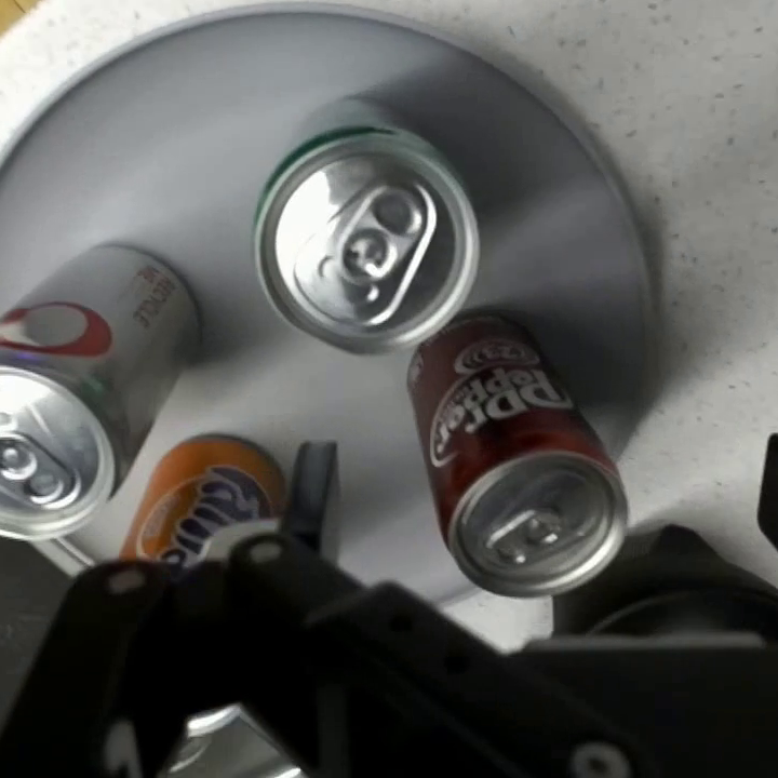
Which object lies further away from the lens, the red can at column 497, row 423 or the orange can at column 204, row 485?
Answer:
It's the orange can.
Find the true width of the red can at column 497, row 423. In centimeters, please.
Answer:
5.2 cm or so.
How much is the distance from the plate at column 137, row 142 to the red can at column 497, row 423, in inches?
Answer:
Roughly 6.2 in.
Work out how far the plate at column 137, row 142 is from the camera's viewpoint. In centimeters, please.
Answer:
Around 27.2 cm.
